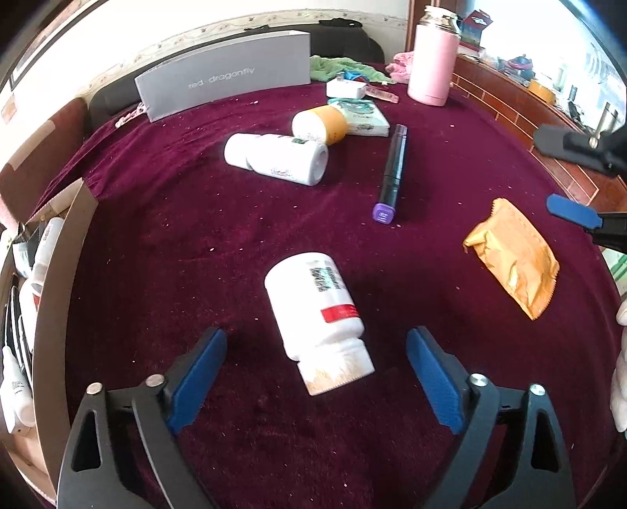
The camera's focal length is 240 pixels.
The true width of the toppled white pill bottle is 1.3 inches.
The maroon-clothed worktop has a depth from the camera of 5.8 inches.
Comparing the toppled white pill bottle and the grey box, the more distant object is the grey box.
